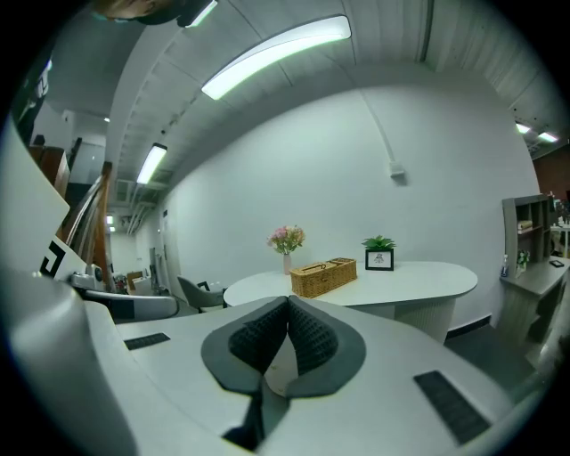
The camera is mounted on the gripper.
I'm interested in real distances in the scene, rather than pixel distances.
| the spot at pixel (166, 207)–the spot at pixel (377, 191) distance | 368.8 centimetres |
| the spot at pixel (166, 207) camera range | 236.2 centimetres |
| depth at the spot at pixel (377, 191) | 80.6 centimetres |
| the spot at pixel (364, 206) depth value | 84.4 centimetres |
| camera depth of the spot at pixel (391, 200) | 76.8 centimetres |
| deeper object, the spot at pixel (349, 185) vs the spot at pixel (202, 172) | The spot at pixel (202, 172) |
